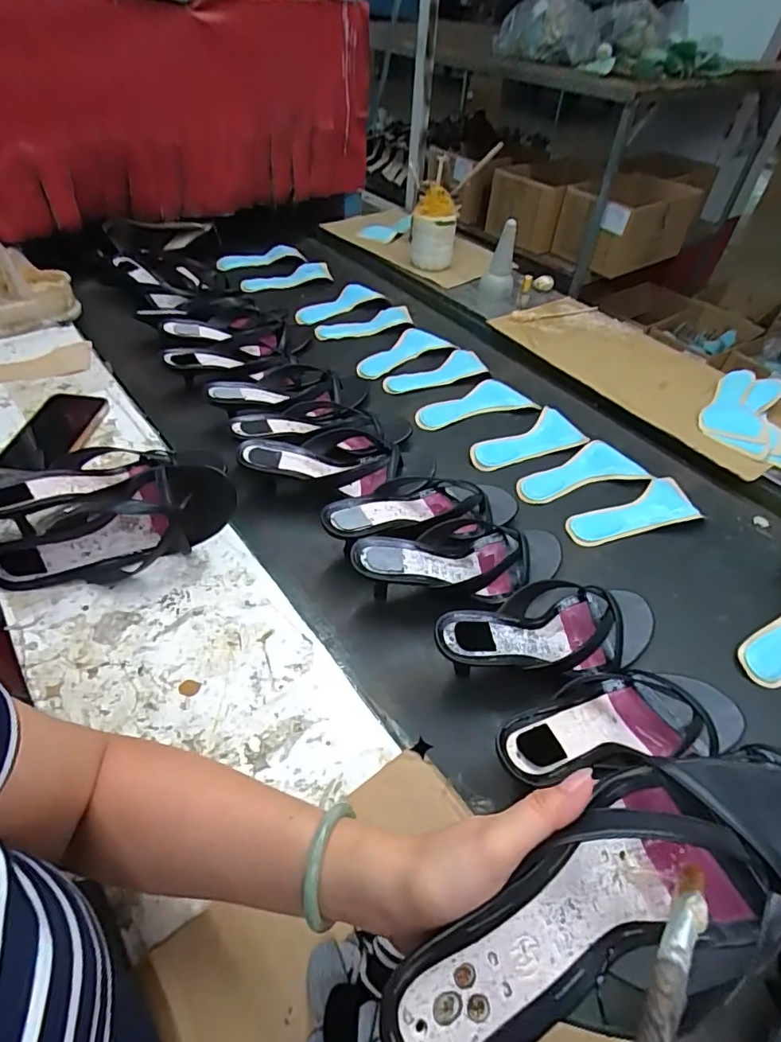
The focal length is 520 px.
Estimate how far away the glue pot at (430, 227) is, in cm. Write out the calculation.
Edge pixels: (437, 182), (430, 272)
True size ~ 21.2 cm
Apparent size = sqrt((437 - 430)**2 + (272 - 182)**2) = 90 px
Distance = focal length * true size / apparent size = 520 * 21.2 / 90 = 122.5 cm
